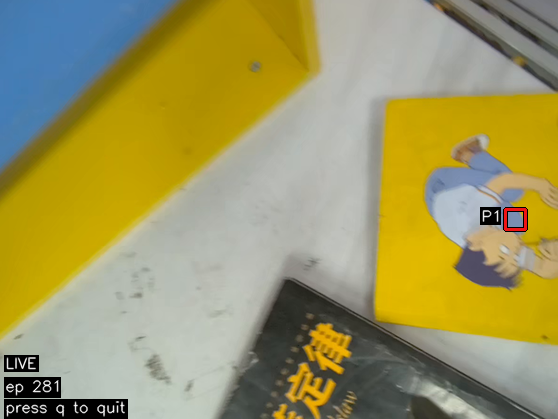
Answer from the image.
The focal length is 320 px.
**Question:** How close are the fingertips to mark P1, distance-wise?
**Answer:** Something like 202 mm.

